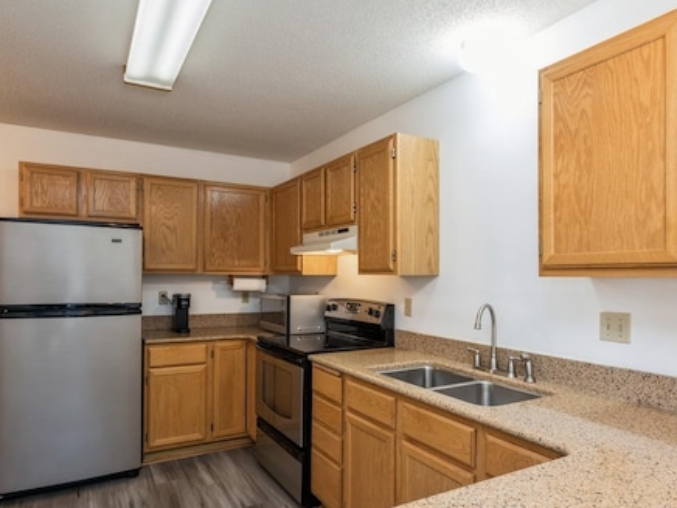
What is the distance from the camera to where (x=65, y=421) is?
2.78 metres

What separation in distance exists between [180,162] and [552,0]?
10.2ft

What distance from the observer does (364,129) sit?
3.47m

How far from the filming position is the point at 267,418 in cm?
306

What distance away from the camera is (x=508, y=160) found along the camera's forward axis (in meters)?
2.30

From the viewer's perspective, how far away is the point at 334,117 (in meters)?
3.31

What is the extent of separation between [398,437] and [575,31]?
1.97 m

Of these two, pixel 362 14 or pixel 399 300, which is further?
pixel 399 300

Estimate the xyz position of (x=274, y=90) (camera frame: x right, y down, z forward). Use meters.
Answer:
(-0.40, -1.01, 2.84)

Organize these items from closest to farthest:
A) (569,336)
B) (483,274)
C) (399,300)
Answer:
1. (569,336)
2. (483,274)
3. (399,300)

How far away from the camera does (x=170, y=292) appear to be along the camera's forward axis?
12.8ft

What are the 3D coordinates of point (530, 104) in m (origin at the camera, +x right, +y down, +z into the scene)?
(0.92, -0.71, 2.21)

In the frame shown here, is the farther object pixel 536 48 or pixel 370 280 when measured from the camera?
pixel 370 280

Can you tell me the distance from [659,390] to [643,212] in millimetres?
712

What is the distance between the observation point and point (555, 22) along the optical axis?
2.13 meters

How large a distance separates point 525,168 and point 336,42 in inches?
44.0

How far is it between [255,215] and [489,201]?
2256 millimetres

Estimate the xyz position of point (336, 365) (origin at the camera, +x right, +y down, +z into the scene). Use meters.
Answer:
(-0.01, 0.62, 2.43)

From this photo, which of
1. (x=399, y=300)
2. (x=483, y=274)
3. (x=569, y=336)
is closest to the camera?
(x=569, y=336)

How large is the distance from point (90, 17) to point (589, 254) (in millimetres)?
2296

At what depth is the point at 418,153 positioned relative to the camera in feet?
8.74

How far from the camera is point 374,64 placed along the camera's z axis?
251 centimetres
